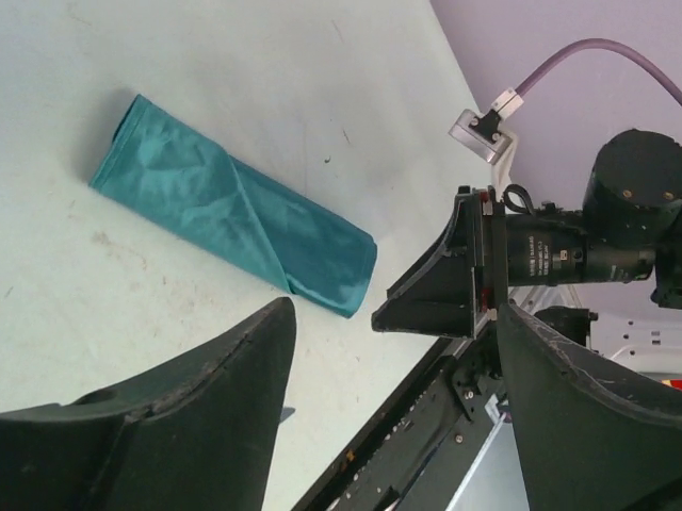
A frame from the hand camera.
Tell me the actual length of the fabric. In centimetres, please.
Around 25.2 centimeters.
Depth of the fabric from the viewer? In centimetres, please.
Around 35.4 centimeters.
